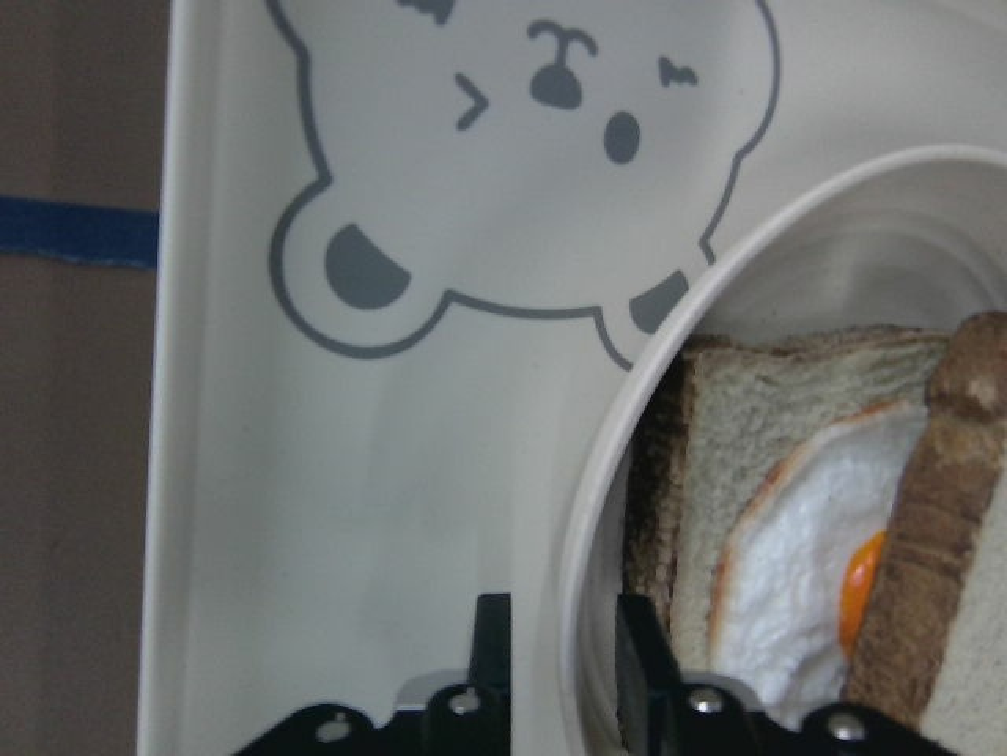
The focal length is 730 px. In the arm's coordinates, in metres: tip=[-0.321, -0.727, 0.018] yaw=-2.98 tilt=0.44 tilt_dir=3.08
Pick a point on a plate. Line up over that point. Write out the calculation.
Plate: at (442, 208)
Spot straight below the gripper: (564, 642)
Offset right in the picture ≈ -0.017 m
Offset up in the picture ≈ 0.094 m
Picture right, in the arm's axes = (cos(yaw), sin(yaw)) = (cos(-2.98), sin(-2.98)) = (-0.987, -0.161)
Picture up, in the arm's axes = (-sin(yaw), cos(yaw)) = (0.161, -0.987)
Move = offset right × picture right + offset up × picture up = -0.017 × (-0.987, -0.161) + 0.094 × (0.161, -0.987) = (0.032, -0.090) m
Target = tip + move = (-0.321, -0.727) + (0.032, -0.090) = (-0.289, -0.817) m
Length of the move = √(0.032² + (-0.090)²) = 0.096 m
Lined up to begin with (within 0.02 m)? 0.096 ≥ 0.02, so no
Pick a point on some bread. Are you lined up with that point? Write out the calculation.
Bread: at (929, 665)
Spot straight below the gripper: (564, 642)
Offset right in the picture ≈ 0.062 m
Offset up in the picture ≈ 0.000 m
Picture right, in the arm's axes = (cos(yaw), sin(yaw)) = (cos(-2.98), sin(-2.98)) = (-0.987, -0.161)
Picture up, in the arm's axes = (-sin(yaw), cos(yaw)) = (0.161, -0.987)
Move = offset right × picture right + offset up × picture up = 0.062 × (-0.987, -0.161) + 0.000 × (0.161, -0.987) = (-0.061, -0.010) m
Target = tip + move = (-0.321, -0.727) + (-0.061, -0.010) = (-0.382, -0.737) m
Length of the move = √((-0.061)² + (-0.010)²) = 0.062 m
Lined up (within 0.02 m)? 0.062 ≥ 0.02, so no
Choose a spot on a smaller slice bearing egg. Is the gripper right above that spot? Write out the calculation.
Smaller slice bearing egg: at (820, 507)
Spot straight below the gripper: (564, 642)
Offset right in the picture ≈ 0.060 m
Offset up in the picture ≈ 0.025 m
Picture right, in the arm's axes = (cos(yaw), sin(yaw)) = (cos(-2.98), sin(-2.98)) = (-0.987, -0.161)
Picture up, in the arm's axes = (-sin(yaw), cos(yaw)) = (0.161, -0.987)
Move = offset right × picture right + offset up × picture up = 0.060 × (-0.987, -0.161) + 0.025 × (0.161, -0.987) = (-0.055, -0.034) m
Target = tip + move = (-0.321, -0.727) + (-0.055, -0.034) = (-0.376, -0.761) m
Length of the move = √((-0.055)² + (-0.034)²) = 0.065 m
Lined up (within 0.02 m)? 0.065 ≥ 0.02, so no
